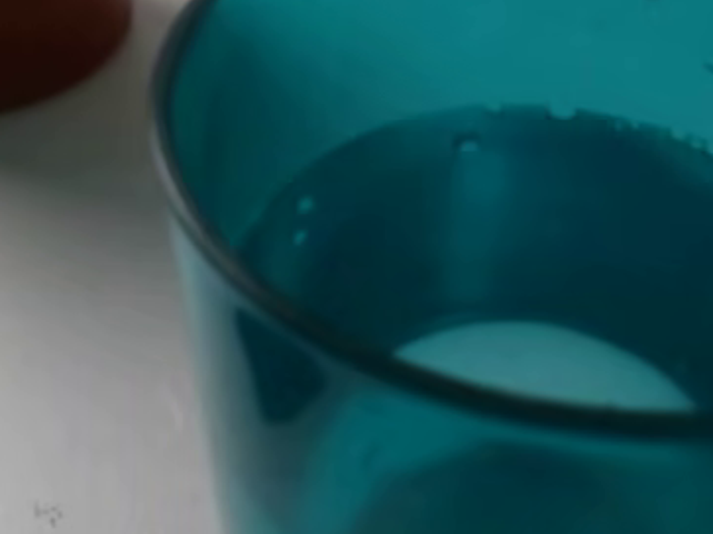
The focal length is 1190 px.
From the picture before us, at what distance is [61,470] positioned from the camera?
0.192 meters

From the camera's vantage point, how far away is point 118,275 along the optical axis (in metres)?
0.221

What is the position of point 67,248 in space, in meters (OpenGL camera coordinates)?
(-0.055, 0.004, -0.227)

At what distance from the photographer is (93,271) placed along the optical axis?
0.730ft

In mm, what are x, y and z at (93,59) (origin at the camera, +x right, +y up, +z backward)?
(-58, 46, -265)

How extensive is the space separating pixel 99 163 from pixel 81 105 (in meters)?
0.021

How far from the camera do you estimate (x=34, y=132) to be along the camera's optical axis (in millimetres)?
251

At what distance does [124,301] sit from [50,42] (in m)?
0.068

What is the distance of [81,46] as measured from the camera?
0.260 meters

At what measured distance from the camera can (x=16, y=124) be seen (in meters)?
0.253

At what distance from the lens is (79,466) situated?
19.2 centimetres

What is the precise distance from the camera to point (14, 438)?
19.6 cm

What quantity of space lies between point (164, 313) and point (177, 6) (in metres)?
0.101

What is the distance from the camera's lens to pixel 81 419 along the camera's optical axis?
0.651ft

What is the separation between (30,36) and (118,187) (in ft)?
0.127

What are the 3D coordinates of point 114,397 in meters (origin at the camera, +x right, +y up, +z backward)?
(-0.040, -0.022, -0.202)
